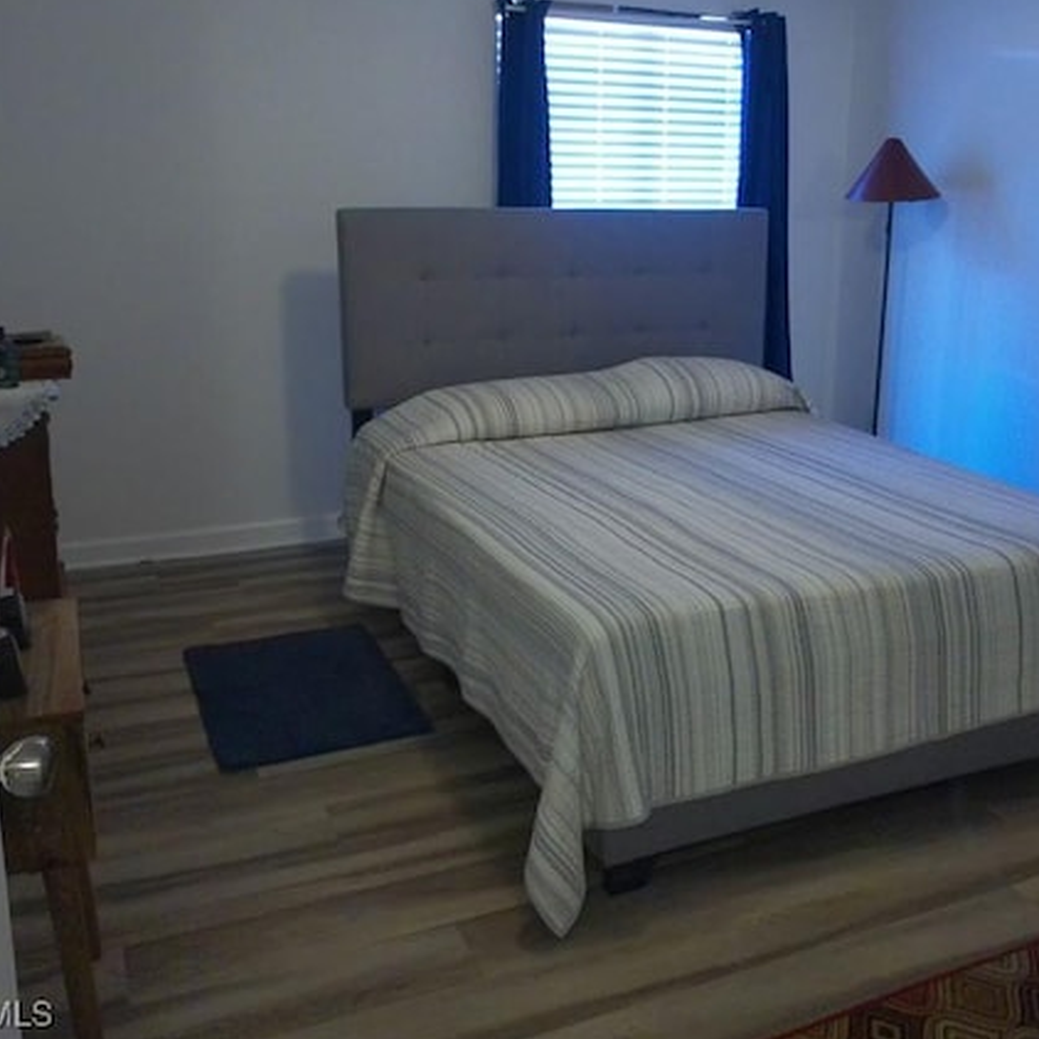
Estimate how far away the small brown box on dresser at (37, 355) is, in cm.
303.5
